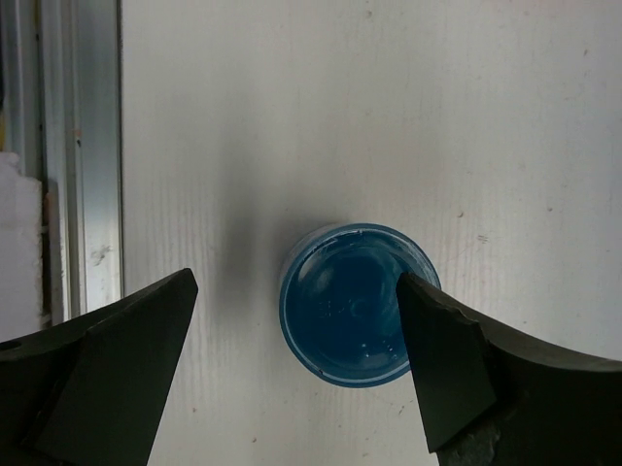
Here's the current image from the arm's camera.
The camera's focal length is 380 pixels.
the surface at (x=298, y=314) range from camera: 5.9 inches.
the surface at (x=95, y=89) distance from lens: 8.0 inches.
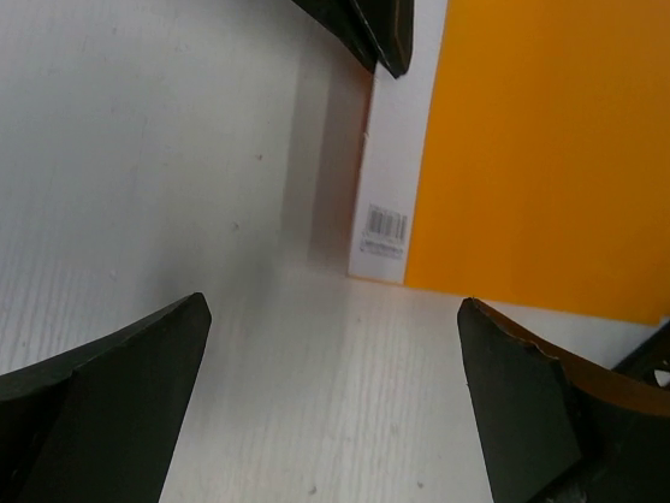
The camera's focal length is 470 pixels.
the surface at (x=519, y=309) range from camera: 10.1 inches.
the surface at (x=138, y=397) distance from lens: 4.1 inches.
